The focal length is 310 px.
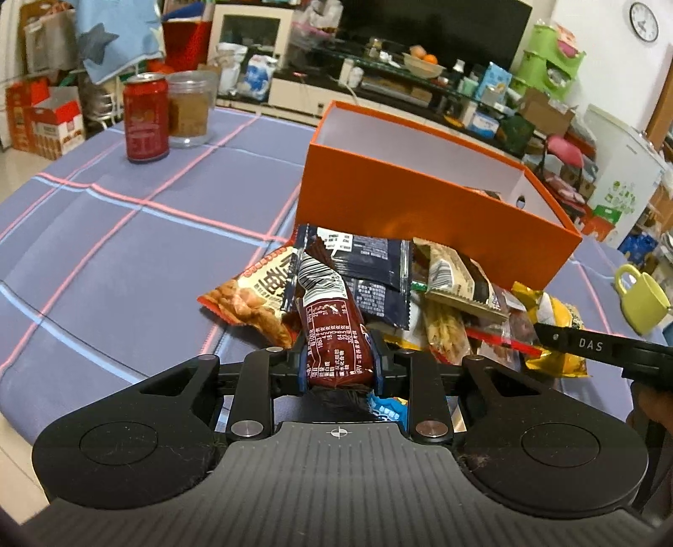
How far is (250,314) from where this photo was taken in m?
0.199

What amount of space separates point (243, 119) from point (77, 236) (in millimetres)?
376

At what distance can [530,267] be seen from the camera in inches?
11.23

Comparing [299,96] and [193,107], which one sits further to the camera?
[299,96]

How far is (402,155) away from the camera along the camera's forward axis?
389mm

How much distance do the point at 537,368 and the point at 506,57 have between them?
183.0cm

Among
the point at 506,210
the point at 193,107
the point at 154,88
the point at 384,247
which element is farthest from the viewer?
the point at 193,107

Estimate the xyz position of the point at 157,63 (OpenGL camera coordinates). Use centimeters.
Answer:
(-98.1, 104.8, -118.6)

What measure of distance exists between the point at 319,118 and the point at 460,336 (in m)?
1.522

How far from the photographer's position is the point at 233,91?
1.467 m

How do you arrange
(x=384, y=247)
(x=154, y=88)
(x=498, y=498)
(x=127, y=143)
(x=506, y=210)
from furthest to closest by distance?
1. (x=127, y=143)
2. (x=154, y=88)
3. (x=506, y=210)
4. (x=384, y=247)
5. (x=498, y=498)

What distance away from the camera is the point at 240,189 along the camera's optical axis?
34.3 centimetres

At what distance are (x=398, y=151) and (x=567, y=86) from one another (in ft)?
6.272

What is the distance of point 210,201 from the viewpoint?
31.3 centimetres

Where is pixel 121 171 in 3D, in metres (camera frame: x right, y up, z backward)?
(-0.287, 0.118, -0.319)

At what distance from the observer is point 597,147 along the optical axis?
4.593 ft

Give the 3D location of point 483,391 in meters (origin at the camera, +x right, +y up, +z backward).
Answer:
(0.038, -0.035, -0.074)

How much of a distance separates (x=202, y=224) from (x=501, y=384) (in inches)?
11.17

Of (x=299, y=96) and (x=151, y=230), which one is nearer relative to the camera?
(x=151, y=230)

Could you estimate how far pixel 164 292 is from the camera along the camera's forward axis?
21.7cm

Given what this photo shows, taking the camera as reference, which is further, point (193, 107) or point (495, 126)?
point (495, 126)

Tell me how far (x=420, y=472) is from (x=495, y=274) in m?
0.286

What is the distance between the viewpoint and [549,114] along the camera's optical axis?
1.336 meters
